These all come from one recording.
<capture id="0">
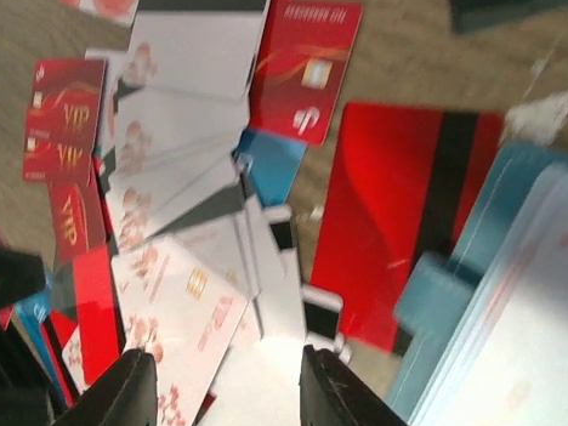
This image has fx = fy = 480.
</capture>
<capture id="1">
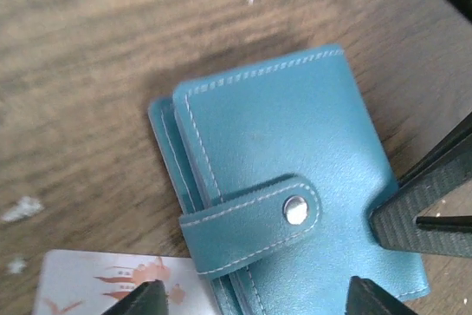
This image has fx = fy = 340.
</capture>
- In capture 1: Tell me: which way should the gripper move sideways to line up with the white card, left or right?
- left
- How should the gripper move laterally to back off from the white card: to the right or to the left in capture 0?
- right
